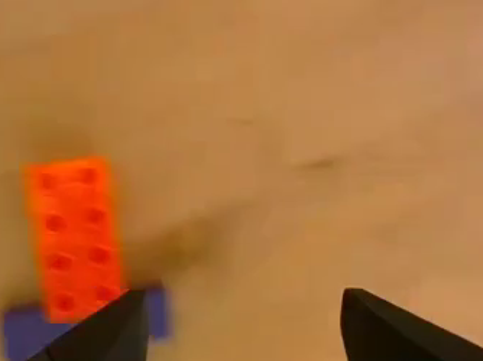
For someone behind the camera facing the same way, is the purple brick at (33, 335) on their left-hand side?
yes
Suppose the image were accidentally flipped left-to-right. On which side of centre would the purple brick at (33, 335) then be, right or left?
right
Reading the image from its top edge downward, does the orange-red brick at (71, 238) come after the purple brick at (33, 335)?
no
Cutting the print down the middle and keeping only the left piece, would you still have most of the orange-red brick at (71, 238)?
yes
